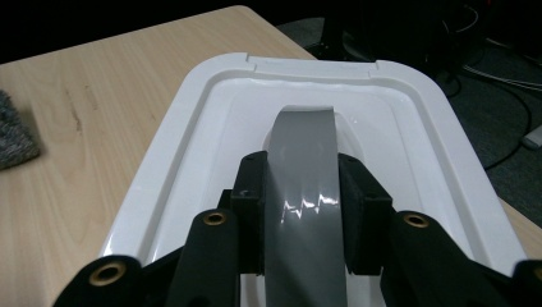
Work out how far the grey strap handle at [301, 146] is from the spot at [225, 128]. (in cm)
Approximately 8.6 cm.
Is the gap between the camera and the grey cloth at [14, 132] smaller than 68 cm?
Yes.
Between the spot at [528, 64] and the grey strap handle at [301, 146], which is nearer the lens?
The grey strap handle at [301, 146].
